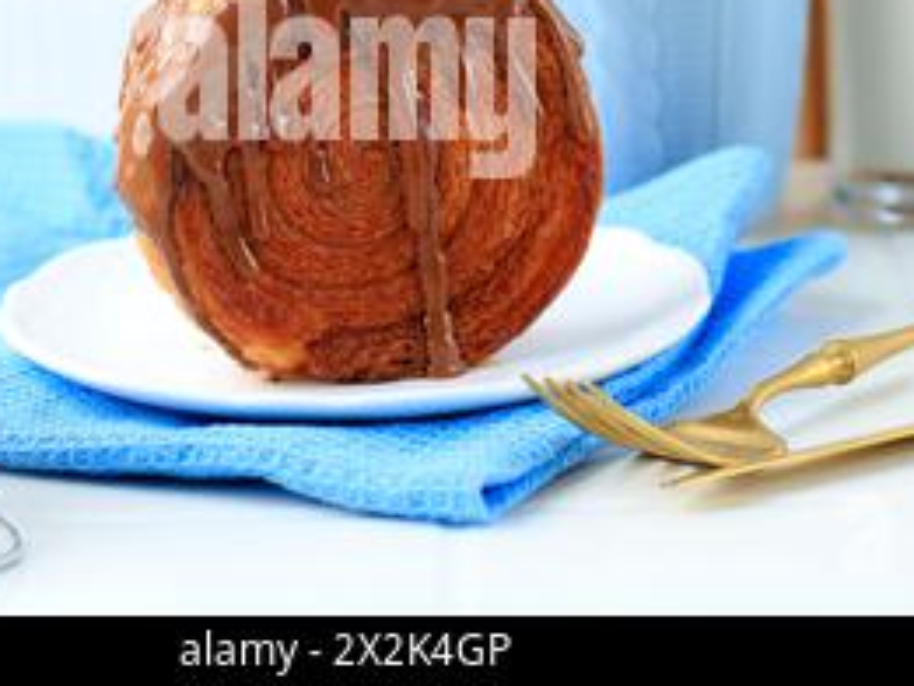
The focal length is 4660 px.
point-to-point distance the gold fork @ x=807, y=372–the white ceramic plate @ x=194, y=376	0.132m
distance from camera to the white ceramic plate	1.003m
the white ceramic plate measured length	0.151m
